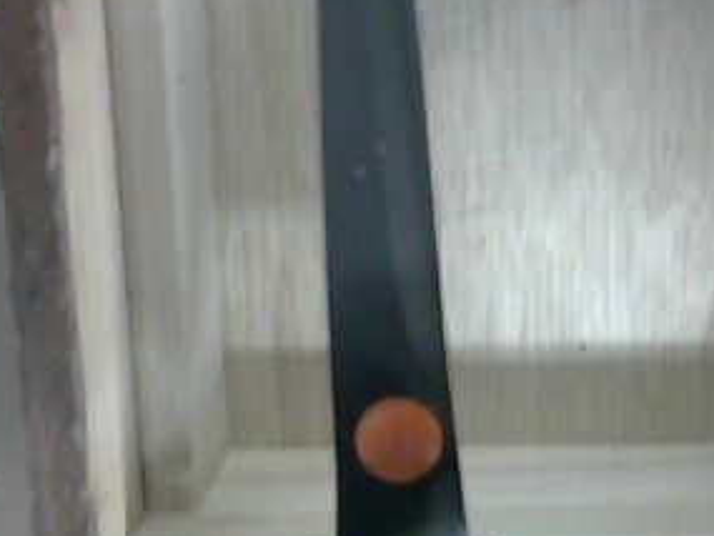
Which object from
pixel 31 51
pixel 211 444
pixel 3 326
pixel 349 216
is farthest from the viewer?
pixel 3 326

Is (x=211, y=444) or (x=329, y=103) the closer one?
(x=329, y=103)

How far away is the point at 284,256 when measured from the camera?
0.303 meters

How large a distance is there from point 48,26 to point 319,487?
0.433 feet

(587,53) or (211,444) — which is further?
(587,53)

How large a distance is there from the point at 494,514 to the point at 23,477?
162 millimetres

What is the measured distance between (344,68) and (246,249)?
16.4 cm

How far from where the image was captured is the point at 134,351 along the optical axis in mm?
231

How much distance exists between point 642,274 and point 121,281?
0.474ft

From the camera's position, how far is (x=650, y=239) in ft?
0.991

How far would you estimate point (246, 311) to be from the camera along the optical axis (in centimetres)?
30.7

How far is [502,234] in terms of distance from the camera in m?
0.304

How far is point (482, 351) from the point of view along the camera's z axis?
308mm

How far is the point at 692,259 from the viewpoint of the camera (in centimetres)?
30.3

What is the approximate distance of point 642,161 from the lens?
11.79 inches

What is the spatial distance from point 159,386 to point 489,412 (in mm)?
105

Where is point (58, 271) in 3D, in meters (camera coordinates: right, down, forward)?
(-0.049, 0.001, 0.188)

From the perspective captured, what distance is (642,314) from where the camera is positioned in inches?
12.02

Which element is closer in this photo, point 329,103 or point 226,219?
point 329,103

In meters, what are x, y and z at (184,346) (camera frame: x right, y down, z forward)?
(-0.037, 0.017, 0.249)

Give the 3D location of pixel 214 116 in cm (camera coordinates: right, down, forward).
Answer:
(-3.6, -3.8, 29.6)

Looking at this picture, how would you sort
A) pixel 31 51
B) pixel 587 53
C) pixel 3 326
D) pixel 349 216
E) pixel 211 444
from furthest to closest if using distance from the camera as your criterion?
pixel 3 326, pixel 587 53, pixel 211 444, pixel 31 51, pixel 349 216

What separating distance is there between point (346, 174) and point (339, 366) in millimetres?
24
